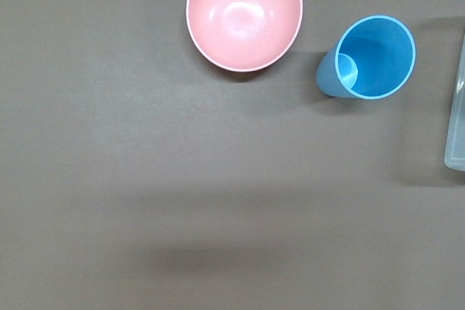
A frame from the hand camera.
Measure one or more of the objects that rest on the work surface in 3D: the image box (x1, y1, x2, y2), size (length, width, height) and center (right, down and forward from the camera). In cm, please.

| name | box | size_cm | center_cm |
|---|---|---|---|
| blue plastic cup | [316, 15, 416, 100] | [8.3, 7.9, 10.2] | [14.2, -10.3, 47.1] |

